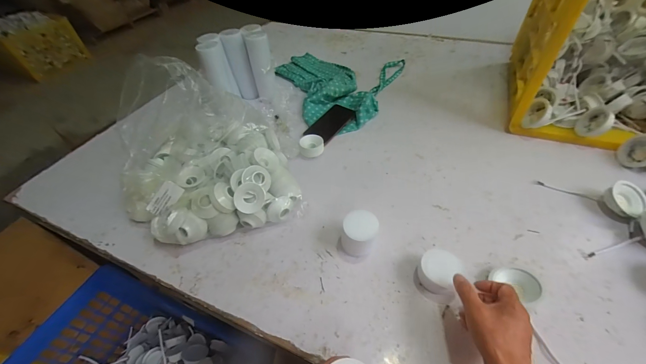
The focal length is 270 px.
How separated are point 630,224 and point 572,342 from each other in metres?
0.281

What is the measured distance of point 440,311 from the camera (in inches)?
16.63

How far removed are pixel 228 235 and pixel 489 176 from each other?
1.861 ft

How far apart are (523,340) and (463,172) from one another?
0.370 m

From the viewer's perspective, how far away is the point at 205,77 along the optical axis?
29.15 inches

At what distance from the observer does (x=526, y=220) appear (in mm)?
522

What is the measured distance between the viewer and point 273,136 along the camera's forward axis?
63.4 cm

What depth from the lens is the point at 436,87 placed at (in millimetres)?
848

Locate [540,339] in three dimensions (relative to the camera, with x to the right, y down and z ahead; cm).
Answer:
(31.0, 22.5, 38.9)

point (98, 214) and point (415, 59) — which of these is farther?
point (415, 59)

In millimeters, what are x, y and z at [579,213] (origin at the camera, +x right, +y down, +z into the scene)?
(499, 61, 531)

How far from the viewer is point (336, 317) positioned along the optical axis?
0.429 meters

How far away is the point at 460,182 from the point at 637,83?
0.571m

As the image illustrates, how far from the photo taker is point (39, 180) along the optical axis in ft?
2.199

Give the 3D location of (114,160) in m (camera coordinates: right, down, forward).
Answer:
(-0.603, -0.062, 0.788)

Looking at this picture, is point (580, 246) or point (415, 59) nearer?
point (580, 246)

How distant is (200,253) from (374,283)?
327mm

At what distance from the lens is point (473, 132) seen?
27.39 inches

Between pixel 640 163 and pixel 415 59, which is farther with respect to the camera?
pixel 415 59

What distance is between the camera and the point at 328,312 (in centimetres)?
43.5

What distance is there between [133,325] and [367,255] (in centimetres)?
102.8

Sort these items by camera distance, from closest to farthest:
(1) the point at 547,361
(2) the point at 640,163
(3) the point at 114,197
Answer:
(1) the point at 547,361
(2) the point at 640,163
(3) the point at 114,197

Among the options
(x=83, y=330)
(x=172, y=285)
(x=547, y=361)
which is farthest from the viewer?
(x=83, y=330)
